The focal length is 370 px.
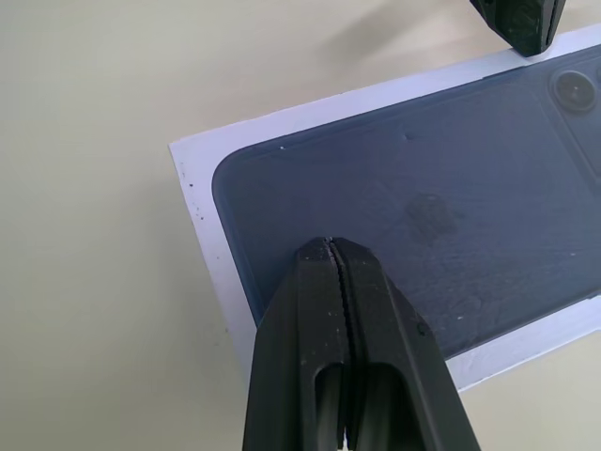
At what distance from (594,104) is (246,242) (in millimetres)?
122

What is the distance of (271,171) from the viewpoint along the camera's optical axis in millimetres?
102

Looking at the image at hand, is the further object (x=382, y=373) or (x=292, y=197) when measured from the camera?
(x=292, y=197)

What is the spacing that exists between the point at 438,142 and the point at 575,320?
0.06 meters

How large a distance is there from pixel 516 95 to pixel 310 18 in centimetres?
8.8

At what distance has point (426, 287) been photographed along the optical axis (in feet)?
0.32

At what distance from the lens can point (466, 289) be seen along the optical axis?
0.10 metres

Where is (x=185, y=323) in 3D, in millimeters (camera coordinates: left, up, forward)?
(33, -30, 112)

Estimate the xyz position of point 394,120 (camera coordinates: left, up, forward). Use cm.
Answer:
(-3.0, 3.1, 11.1)

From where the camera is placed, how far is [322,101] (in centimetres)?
11.0

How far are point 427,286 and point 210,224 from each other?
0.195ft

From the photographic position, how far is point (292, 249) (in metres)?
0.10

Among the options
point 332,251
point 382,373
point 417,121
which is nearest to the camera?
point 382,373

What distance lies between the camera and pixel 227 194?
98mm

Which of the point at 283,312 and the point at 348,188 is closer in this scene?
the point at 283,312

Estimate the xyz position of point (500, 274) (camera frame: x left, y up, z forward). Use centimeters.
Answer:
(-5.6, -1.4, 10.1)

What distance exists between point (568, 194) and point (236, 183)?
0.324ft

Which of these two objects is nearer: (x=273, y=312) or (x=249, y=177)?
(x=273, y=312)

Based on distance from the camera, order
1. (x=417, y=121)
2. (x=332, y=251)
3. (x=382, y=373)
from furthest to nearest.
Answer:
(x=417, y=121) → (x=332, y=251) → (x=382, y=373)

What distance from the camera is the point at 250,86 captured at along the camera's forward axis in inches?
5.65

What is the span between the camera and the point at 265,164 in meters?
0.10

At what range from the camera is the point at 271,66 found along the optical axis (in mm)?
148
